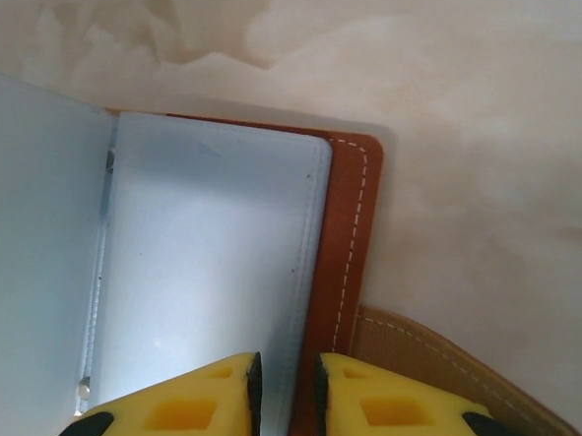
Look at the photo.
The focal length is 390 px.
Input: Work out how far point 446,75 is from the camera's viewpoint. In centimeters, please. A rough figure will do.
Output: 9 centimeters
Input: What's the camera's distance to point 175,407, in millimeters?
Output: 70 millimeters
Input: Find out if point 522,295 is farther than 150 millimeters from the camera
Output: no
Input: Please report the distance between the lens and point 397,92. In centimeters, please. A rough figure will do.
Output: 9 centimeters
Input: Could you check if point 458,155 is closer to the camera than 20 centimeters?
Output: yes
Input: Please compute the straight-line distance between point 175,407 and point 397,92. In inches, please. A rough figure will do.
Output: 3 inches
